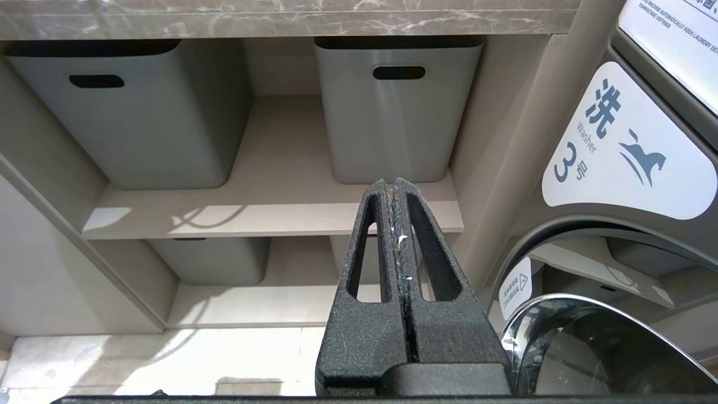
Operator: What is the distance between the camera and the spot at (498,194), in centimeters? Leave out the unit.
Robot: 52.9
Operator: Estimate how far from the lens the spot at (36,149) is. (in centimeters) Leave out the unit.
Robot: 56.5
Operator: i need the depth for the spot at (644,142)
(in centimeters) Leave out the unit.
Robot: 24.6
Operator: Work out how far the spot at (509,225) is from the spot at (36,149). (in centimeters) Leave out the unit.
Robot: 76.1
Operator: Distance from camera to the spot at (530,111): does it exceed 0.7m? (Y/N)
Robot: N
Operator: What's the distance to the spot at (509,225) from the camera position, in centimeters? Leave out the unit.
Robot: 58.2
